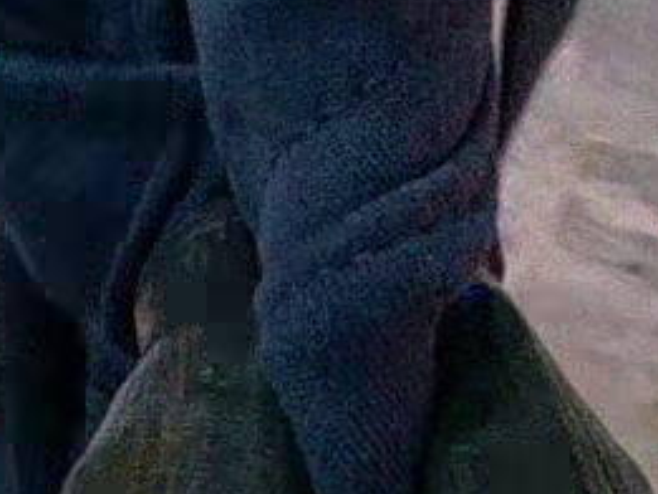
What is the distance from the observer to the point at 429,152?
66mm

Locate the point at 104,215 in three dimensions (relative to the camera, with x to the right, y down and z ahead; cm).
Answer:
(-2.3, -0.3, 10.2)

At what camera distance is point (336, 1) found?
0.066 meters

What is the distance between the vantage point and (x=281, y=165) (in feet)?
0.221

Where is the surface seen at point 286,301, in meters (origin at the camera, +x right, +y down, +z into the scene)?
(-0.003, 0.003, 0.063)

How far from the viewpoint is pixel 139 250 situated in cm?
10.0

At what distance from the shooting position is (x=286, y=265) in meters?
0.064

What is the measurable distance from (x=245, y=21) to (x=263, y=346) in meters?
0.022

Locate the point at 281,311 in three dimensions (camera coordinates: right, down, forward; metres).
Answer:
(-0.003, 0.004, 0.063)

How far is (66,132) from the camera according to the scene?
10.2 centimetres

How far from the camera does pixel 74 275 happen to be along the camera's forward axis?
104 mm

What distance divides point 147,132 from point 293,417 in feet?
0.156

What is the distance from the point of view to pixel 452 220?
2.56 inches

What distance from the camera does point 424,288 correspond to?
63 millimetres

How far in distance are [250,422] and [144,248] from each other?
0.043m
